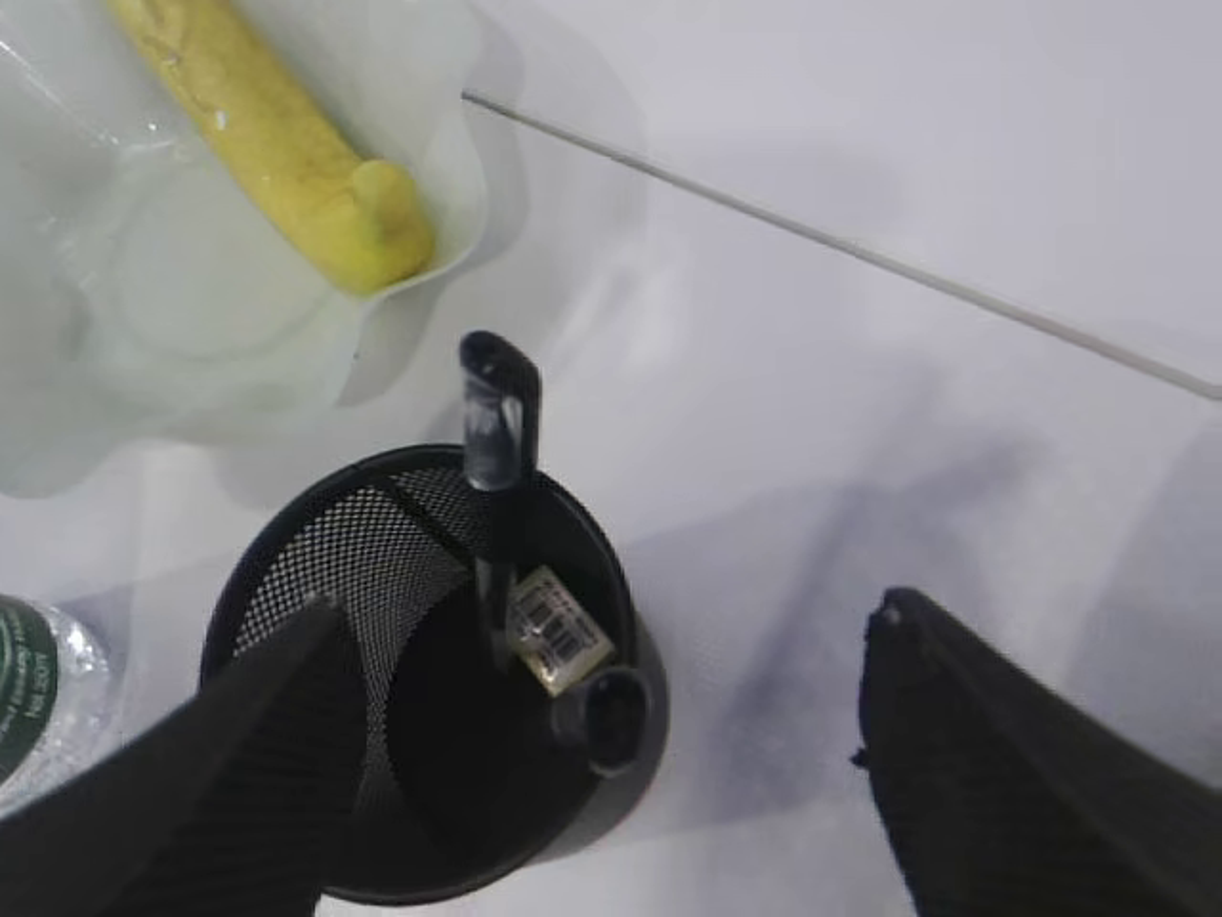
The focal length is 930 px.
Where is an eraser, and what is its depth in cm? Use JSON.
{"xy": [556, 629], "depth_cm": 26.1}
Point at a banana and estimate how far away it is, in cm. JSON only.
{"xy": [268, 134], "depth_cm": 31.7}
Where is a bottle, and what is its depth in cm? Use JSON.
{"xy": [29, 688], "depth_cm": 24.9}
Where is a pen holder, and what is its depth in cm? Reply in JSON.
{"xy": [382, 554], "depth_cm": 22.7}
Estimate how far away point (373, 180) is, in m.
0.24
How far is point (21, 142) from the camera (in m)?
0.35
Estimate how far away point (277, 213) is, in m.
0.31
